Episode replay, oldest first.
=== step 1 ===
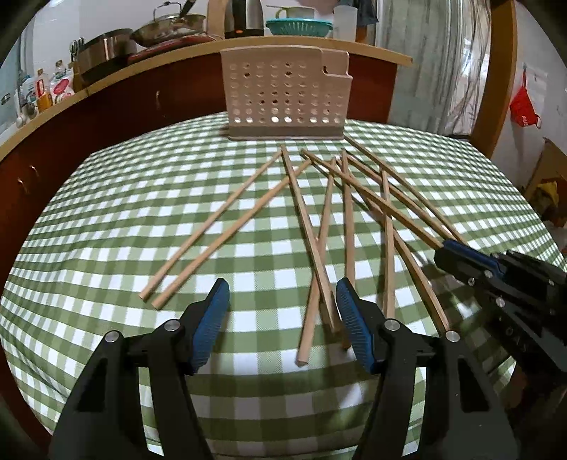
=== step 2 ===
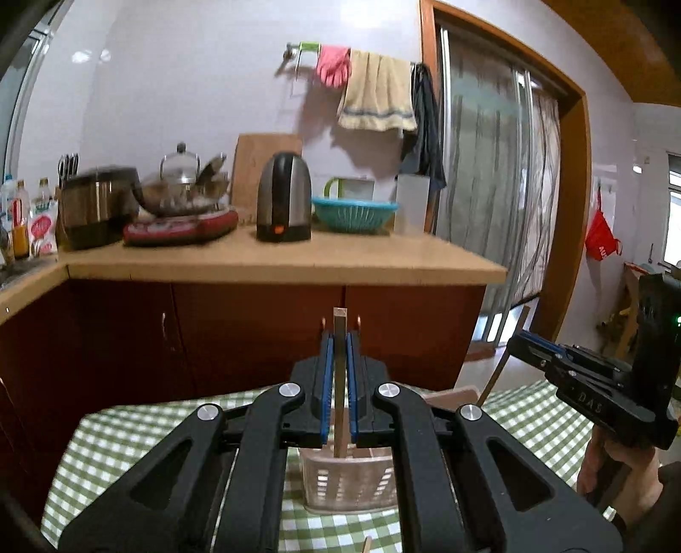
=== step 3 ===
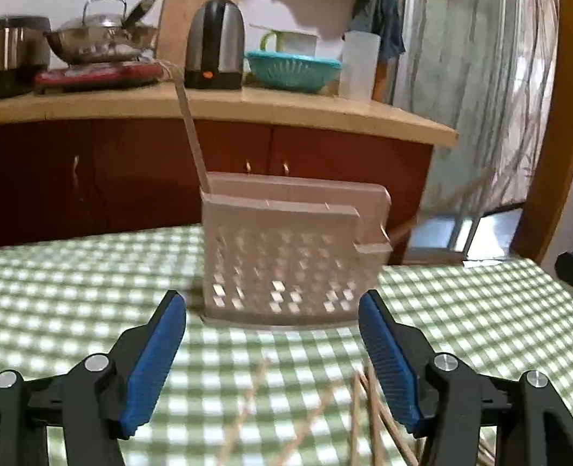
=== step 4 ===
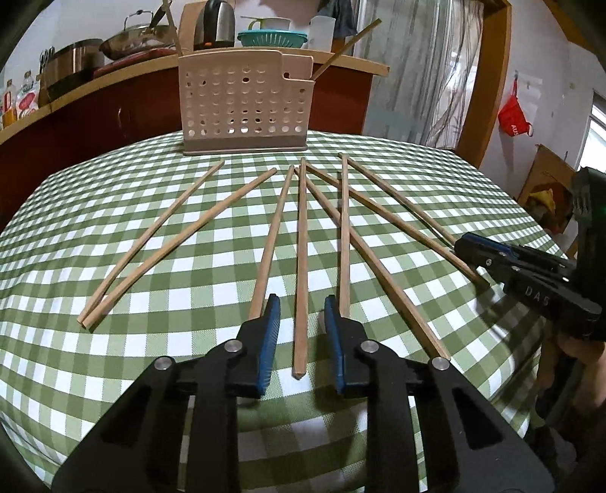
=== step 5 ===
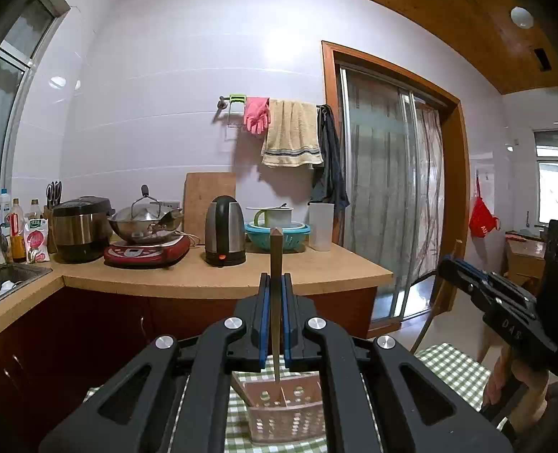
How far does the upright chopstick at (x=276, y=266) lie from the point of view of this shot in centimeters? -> 11.1 cm
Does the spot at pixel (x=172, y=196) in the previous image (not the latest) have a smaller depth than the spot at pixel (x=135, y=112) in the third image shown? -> Yes
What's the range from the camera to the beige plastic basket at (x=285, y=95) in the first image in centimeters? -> 26.2 cm
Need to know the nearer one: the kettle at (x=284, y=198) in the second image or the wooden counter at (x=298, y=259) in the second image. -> The wooden counter
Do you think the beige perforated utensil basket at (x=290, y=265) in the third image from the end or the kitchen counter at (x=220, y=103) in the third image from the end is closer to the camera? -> The beige perforated utensil basket
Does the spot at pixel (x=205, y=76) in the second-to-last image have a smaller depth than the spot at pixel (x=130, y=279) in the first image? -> No
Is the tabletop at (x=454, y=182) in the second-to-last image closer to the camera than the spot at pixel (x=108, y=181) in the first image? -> No
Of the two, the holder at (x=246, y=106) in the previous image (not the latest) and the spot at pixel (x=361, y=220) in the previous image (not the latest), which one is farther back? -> The holder at (x=246, y=106) in the previous image (not the latest)
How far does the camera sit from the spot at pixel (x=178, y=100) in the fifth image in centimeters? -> 97.3 cm
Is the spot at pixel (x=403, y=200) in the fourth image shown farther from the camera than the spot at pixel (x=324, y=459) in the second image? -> Yes
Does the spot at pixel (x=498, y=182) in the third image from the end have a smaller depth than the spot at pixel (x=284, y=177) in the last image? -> No
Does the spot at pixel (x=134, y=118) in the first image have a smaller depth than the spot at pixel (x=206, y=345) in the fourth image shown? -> No
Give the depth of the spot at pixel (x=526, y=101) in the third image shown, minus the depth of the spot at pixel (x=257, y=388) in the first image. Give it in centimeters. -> 142.2 cm
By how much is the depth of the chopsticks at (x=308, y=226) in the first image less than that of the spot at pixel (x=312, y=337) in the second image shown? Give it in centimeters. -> 37.0 cm
